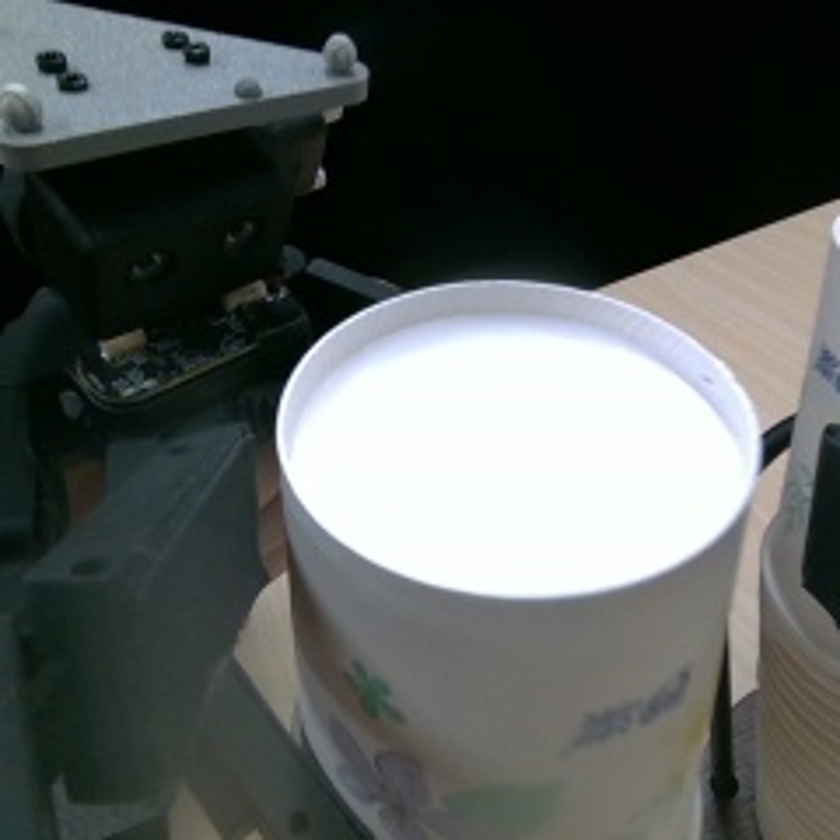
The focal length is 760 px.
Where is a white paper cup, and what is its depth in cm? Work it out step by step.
Pixel: (519, 432)
Edge pixels: (296, 555), (734, 563)
Size in the image = √((734 - 296)² + (563 - 555)²) = 438 px
Physical size ≈ 3.7 cm
Depth = focal length · physical size / size in the image = 760 · 3.7 / 438 = 6.4 cm
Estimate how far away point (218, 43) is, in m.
0.144
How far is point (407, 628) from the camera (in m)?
0.060
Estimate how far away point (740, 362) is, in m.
0.435
